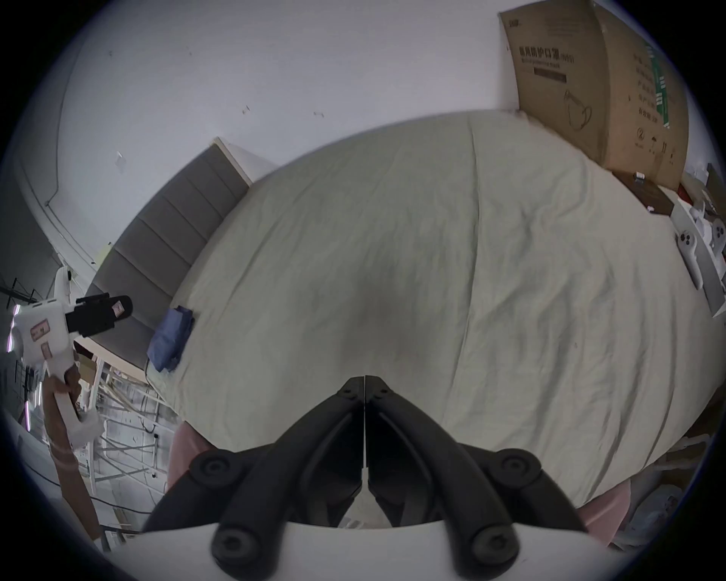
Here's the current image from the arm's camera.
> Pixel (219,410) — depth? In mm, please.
276 millimeters
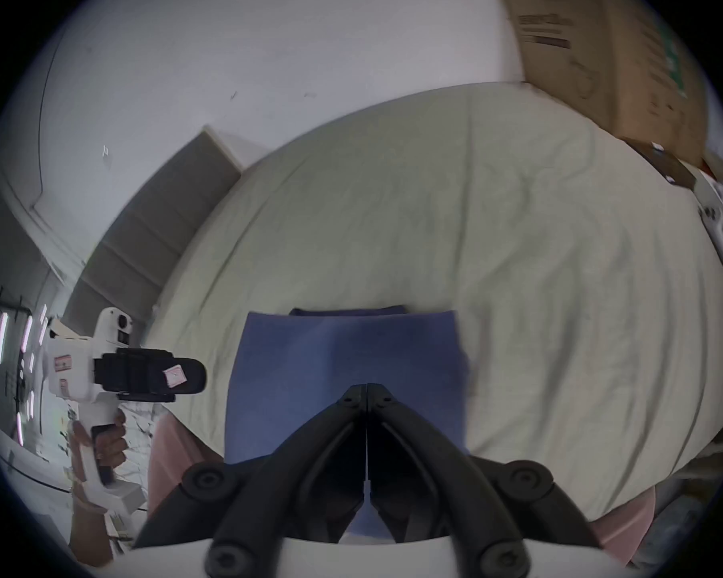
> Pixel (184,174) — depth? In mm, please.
756 millimeters
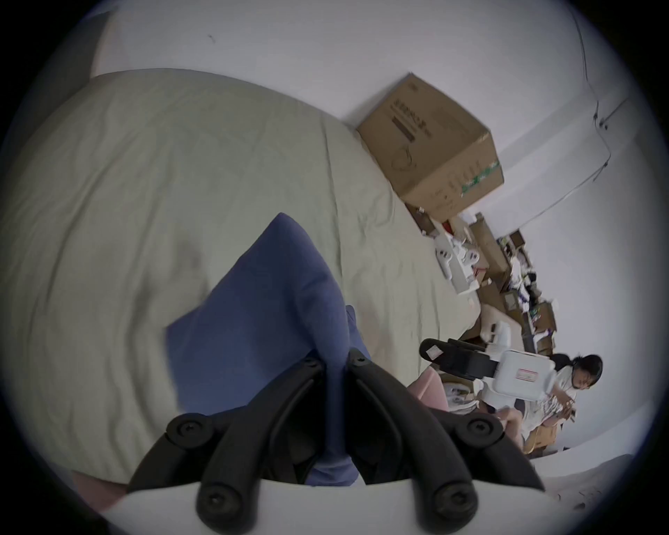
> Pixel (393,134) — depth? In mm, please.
797 millimeters
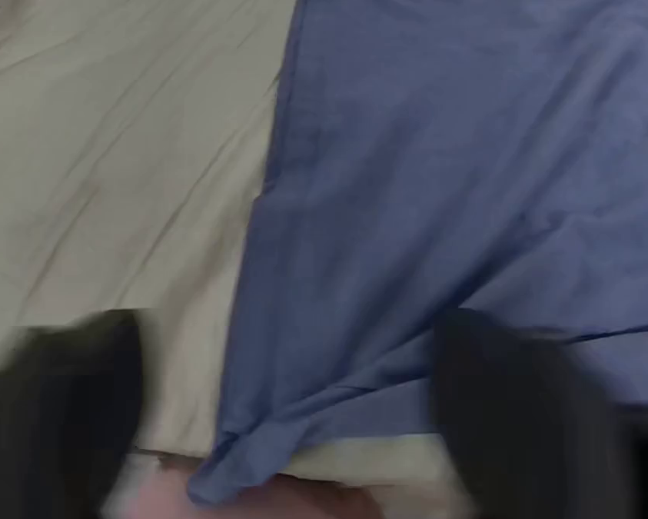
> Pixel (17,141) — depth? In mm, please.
245 millimeters
